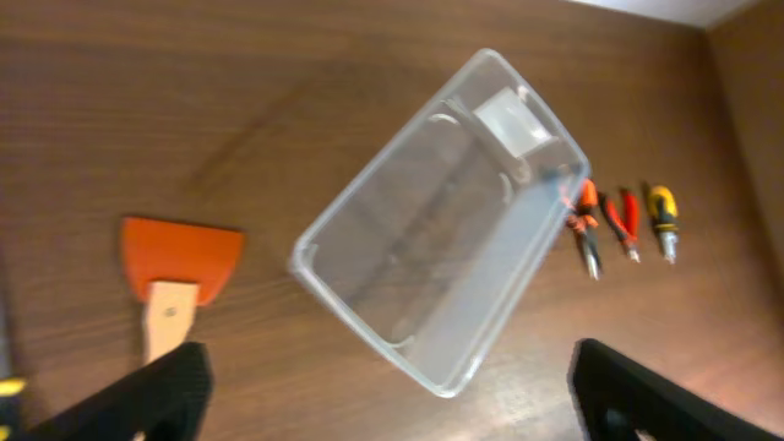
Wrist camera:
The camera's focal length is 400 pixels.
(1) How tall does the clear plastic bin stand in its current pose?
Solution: It stands 3.7 inches high.
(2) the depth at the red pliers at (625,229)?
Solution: Somewhere near 24.1 inches.
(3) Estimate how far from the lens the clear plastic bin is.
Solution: About 18.0 inches.
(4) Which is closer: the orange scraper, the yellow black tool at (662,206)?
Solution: I'd say the orange scraper.
